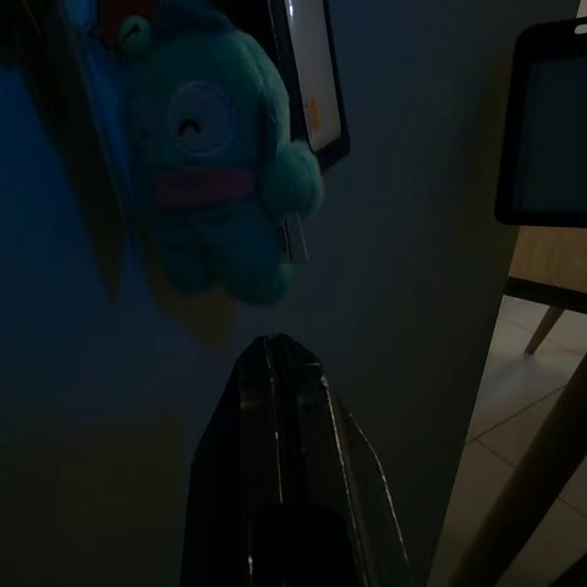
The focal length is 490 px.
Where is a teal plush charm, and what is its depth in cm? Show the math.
Pixel: (223, 171)
Endpoints: (140, 184), (289, 126)
Span in the image = √((289 − 140)² + (184 − 126)²) = 160 px
Actual span ≈ 5.7 cm
Distance from the camera = focal length × actual span ÷ span in the image = 490 × 5.7 ÷ 160 = 17.5 cm
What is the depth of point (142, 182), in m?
0.179
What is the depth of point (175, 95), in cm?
16.1
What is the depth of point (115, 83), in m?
0.176
